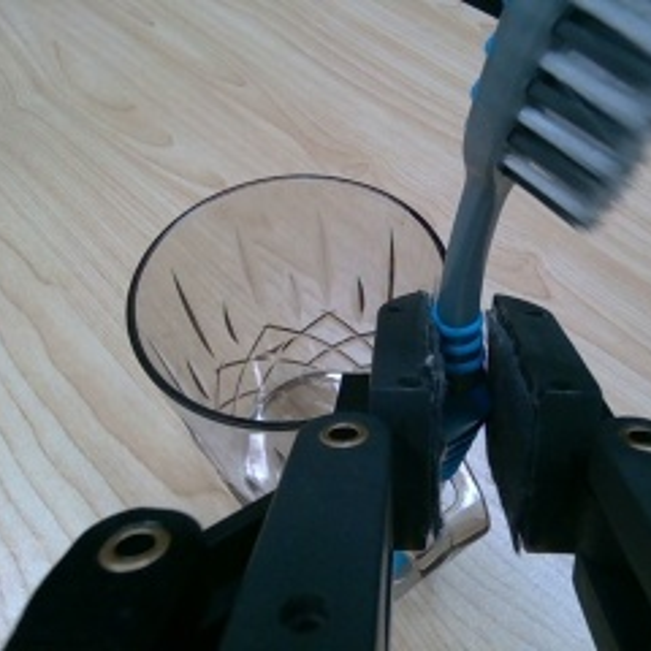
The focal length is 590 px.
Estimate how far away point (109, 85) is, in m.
0.355
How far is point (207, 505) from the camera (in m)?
0.210
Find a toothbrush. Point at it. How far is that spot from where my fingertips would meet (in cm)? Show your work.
Where the fingertips would meet: at (457, 370), depth ~ 11.2 cm
Toothbrush: at (598, 63), depth ~ 7.2 cm
Forward = object depth - fingertip depth = 7.2 - 11.2 = -4.0 cm
Right of the fingertips ~ 1.4 cm
Down from the fingertips ~ -4.1 cm
Total distance = sqrt(forward**2 + right**2 + down**2) = sqrt((-4.0)**2 + 1.4**2 + (-4.1)**2) = 5.9 cm
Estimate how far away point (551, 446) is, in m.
0.079
